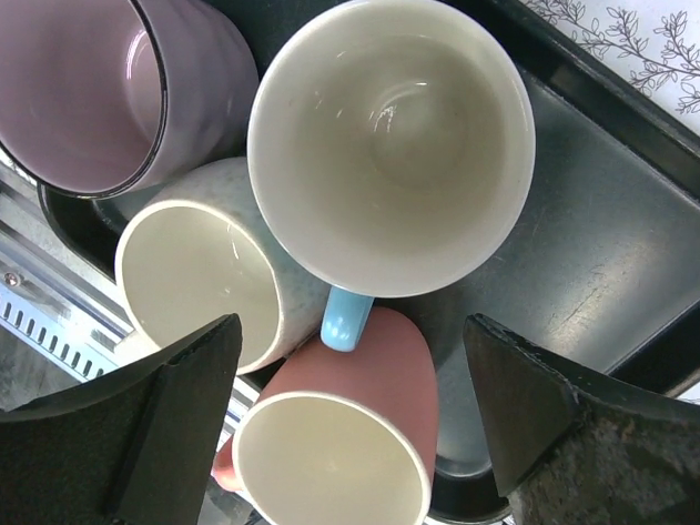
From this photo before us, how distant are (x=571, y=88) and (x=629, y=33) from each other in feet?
0.10

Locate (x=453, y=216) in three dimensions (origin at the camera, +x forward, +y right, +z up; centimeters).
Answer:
(15.1, 3.6, 1.6)

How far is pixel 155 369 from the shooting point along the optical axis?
9.3 centimetres

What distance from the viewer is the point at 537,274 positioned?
0.22 meters

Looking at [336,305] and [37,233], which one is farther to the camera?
[37,233]

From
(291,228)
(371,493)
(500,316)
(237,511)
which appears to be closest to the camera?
(291,228)

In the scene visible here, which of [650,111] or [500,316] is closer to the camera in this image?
[650,111]

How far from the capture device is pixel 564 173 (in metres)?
0.20

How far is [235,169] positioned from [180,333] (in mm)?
79

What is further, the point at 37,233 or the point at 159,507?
the point at 37,233

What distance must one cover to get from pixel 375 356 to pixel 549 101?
14.0 cm

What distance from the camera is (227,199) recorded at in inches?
6.53

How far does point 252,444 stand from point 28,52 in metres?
0.19

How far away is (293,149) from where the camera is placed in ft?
0.47

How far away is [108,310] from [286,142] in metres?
0.24

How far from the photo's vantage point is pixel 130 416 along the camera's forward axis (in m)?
0.07

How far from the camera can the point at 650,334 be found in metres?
0.22

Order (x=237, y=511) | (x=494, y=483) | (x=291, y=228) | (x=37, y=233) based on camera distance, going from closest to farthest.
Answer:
(x=291, y=228) → (x=494, y=483) → (x=37, y=233) → (x=237, y=511)

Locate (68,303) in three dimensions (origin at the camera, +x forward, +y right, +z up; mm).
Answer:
(317, -207, -30)

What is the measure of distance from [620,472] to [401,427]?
0.10 meters

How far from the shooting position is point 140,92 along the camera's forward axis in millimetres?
230

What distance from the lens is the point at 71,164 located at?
0.613ft

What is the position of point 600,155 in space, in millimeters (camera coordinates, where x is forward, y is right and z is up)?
(198, 116, 49)
